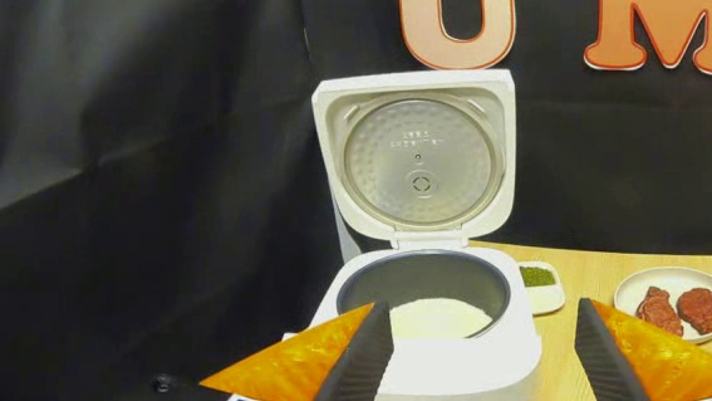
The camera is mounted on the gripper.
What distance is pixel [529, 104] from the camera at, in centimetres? about 71.3 centimetres
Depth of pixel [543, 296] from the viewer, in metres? about 0.598 metres
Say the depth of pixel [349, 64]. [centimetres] about 101.1 centimetres
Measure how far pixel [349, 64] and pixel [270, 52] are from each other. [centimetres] about 21.6 centimetres
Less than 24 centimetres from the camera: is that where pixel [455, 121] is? no
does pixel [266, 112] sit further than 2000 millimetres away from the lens no
